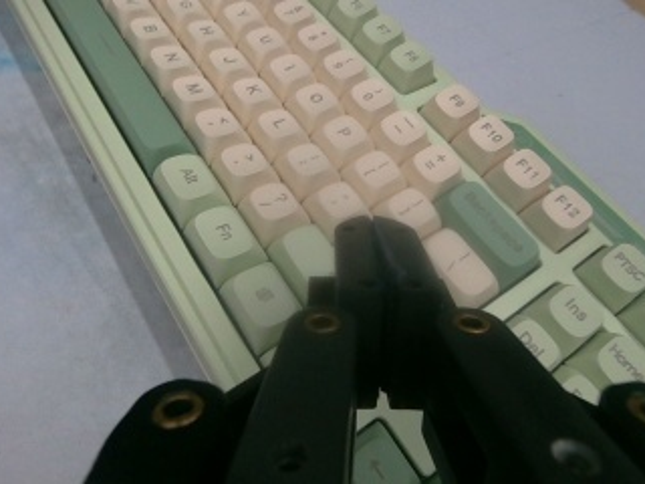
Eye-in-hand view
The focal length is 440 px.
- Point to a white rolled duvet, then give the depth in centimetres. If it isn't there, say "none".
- none
- In terms of distance to the camera, which is greater: the green Backspace key or the spot at column 343, row 65? If it isn't there, say "none".
- the spot at column 343, row 65
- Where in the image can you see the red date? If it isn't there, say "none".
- none
